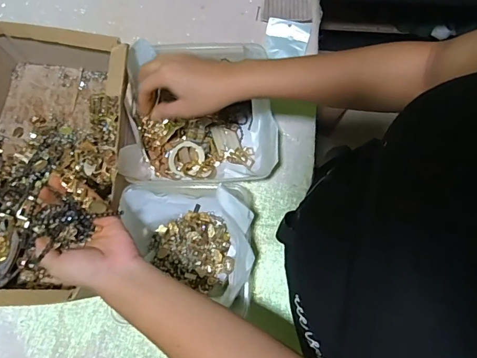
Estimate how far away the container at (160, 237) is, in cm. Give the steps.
Opposite edges: (119, 215), (254, 215)
Physical size ≈ 17.0 cm
Size in pixels = 254 − 119 = 135 px
Focal length ≈ 390 px
Distance from the camera = focal length × physical size ÷ size in pixels = 390 × 17.0 ÷ 135 = 49.1 cm
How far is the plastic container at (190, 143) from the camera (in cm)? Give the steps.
Opposite edges: (120, 152), (279, 151)
Physical size ≈ 22.3 cm
Size in pixels = √((279 − 120)² + (152 − 151)²) = 159 px
Distance from the camera = focal length × physical size ÷ size in pixels = 390 × 22.3 ÷ 159 = 54.7 cm
